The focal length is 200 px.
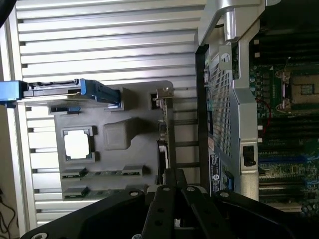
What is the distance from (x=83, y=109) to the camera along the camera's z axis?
1.178 feet

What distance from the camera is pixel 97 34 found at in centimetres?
35.3

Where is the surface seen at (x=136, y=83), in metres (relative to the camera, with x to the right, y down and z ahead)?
(-0.041, -0.068, 0.350)

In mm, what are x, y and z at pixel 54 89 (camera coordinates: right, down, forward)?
(-109, -34, 203)

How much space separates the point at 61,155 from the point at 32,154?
0.065 m

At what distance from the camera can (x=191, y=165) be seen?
36.0 cm

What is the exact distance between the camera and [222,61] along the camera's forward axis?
194 mm

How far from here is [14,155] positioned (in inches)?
14.76

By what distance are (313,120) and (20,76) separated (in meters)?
0.528

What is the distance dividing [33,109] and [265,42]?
0.429 metres

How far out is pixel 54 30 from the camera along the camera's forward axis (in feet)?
1.172

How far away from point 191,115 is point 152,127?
2.93 inches

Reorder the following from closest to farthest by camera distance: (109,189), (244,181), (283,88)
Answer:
1. (244,181)
2. (283,88)
3. (109,189)

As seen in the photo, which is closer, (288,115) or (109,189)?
(288,115)

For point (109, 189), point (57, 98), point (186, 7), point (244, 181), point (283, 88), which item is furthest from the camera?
point (109, 189)

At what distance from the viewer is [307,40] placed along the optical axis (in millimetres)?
315

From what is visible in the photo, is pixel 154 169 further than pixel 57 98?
Yes

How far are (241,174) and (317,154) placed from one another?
9.28 inches

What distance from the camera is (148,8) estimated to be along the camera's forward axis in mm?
343

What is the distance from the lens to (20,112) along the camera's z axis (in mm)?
369

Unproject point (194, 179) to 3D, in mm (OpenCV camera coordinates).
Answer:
(64, 106, 359)

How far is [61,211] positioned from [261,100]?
42.1cm

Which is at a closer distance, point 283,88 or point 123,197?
point 123,197
